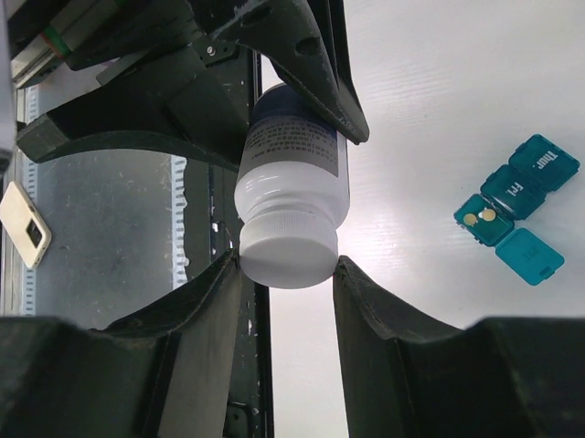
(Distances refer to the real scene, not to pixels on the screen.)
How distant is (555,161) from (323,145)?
0.210 meters

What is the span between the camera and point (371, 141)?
0.348m

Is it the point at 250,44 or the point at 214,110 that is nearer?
the point at 250,44

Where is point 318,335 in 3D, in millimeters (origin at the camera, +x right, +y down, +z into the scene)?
(25, 119, 364)

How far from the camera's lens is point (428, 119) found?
1.061 feet

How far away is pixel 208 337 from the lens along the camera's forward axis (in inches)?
3.70

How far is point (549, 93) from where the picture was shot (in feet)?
0.916

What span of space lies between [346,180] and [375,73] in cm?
23.9

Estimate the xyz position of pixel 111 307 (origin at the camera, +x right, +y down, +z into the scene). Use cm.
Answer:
(-26.5, 12.9, 51.8)

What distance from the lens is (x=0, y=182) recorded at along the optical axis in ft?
2.294

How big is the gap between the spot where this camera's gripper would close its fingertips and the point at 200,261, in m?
0.313

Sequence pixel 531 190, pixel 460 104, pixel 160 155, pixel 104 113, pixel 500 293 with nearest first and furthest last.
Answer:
1. pixel 104 113
2. pixel 531 190
3. pixel 500 293
4. pixel 460 104
5. pixel 160 155

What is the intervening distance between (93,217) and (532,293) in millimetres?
570

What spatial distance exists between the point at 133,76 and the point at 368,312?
0.123 m

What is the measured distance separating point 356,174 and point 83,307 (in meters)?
0.472

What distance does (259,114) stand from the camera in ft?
0.552

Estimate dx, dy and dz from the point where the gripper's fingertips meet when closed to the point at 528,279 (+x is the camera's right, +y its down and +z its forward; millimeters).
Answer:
(169, 25, 101)

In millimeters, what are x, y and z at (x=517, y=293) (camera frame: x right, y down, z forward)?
(179, 60, 283)

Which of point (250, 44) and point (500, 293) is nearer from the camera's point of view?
point (250, 44)

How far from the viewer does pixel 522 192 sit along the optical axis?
10.52 inches

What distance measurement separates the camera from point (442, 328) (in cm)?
7.5

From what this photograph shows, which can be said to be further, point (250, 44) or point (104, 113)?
point (104, 113)

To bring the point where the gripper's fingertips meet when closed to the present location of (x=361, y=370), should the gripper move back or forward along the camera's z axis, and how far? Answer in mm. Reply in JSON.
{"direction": "back", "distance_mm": 60}

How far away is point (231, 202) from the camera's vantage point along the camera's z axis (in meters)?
0.425

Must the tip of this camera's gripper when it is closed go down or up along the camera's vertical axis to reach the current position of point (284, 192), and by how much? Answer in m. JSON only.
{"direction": "up", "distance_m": 0.028}

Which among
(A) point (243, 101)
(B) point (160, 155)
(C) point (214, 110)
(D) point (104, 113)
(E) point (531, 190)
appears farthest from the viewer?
(B) point (160, 155)

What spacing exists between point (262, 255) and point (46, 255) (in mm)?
634
